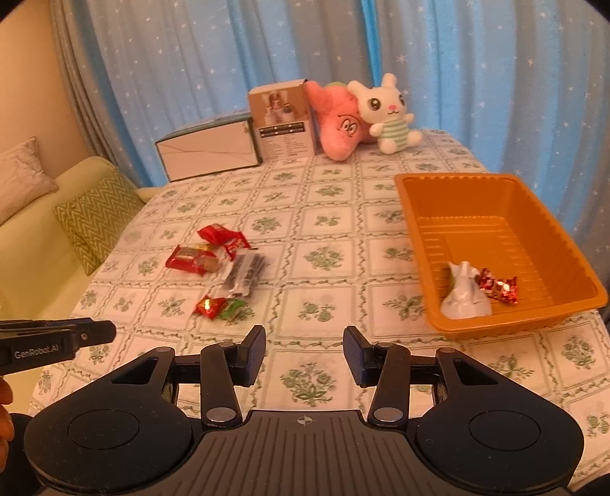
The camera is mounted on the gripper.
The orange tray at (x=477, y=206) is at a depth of 38.4 centimetres.
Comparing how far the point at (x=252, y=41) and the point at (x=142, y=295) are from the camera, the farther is the point at (x=252, y=41).
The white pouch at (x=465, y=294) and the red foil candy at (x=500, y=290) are 6.1 centimetres apart.
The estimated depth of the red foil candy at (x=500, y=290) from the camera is 27.2 centimetres.
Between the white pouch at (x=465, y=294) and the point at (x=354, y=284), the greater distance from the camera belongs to the point at (x=354, y=284).
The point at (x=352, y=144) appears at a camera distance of 60.0 centimetres.
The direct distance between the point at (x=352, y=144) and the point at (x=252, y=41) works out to 59.7 centimetres.
